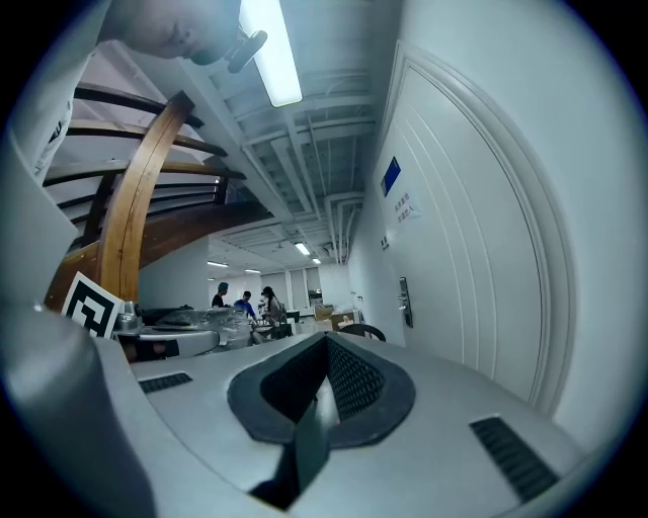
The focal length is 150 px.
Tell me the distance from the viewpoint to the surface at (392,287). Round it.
1.4 m
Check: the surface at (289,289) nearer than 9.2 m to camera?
Yes
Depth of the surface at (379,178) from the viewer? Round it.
1.0 m
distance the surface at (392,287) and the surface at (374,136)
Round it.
1.3 m
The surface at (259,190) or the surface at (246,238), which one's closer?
The surface at (259,190)
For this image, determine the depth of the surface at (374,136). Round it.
1.0 m
